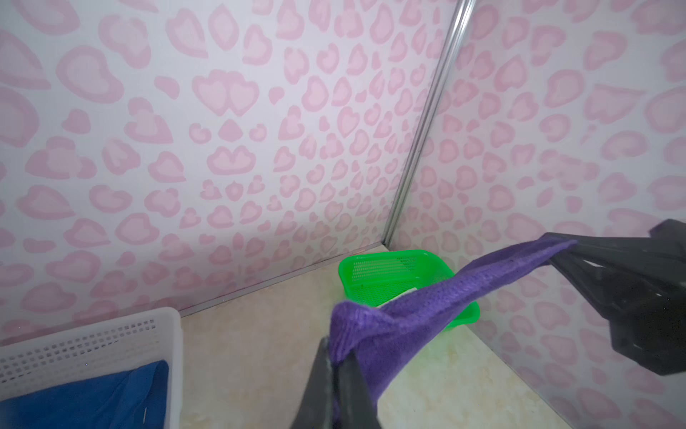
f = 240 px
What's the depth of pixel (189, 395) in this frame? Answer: From the lens, pixel (189, 395) is about 19.2 inches away.
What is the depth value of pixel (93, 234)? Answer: In camera coordinates, pixel (93, 234) has a depth of 17.9 inches.
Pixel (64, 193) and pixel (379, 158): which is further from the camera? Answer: Measured from the camera, the farther of pixel (64, 193) and pixel (379, 158) is pixel (379, 158).
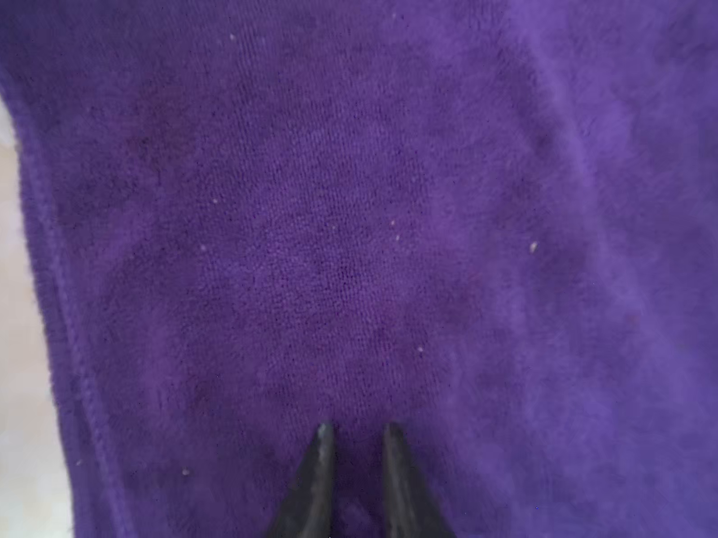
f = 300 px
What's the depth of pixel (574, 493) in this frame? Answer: From the lens, pixel (574, 493) is about 3.7 inches away.
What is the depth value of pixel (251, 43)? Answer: In camera coordinates, pixel (251, 43) has a depth of 3.8 inches.
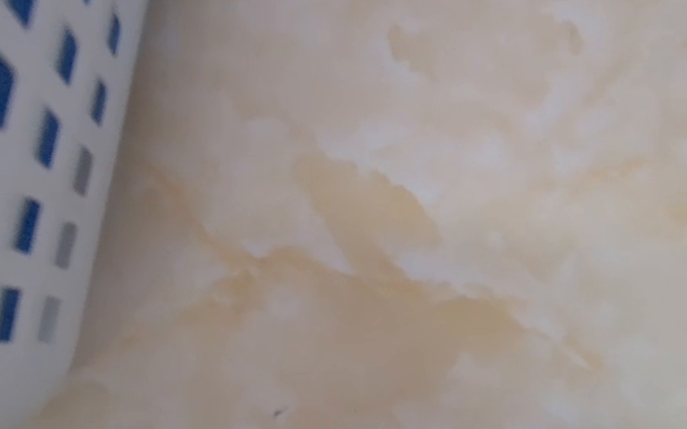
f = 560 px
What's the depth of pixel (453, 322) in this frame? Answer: From the lens, pixel (453, 322) is about 3.8 inches away.
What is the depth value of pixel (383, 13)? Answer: In camera coordinates, pixel (383, 13) has a depth of 4.5 inches.
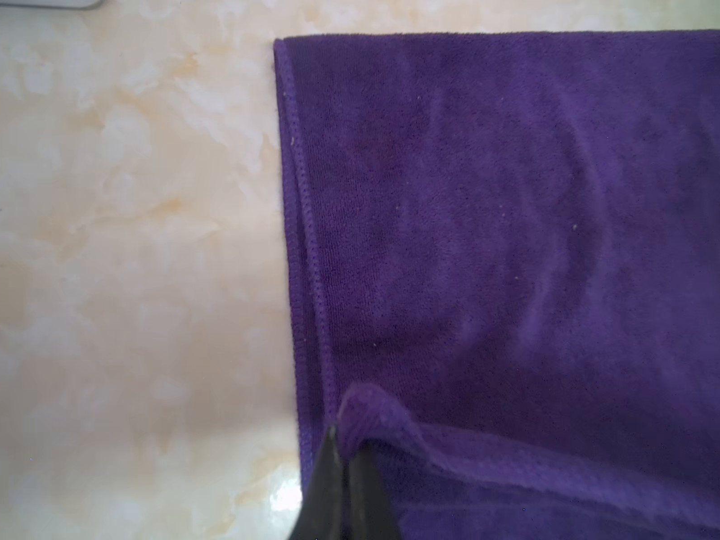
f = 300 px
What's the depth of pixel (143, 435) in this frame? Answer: From the lens, pixel (143, 435) is about 5.4 inches away.
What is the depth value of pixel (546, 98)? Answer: In camera coordinates, pixel (546, 98) has a depth of 6.8 inches.
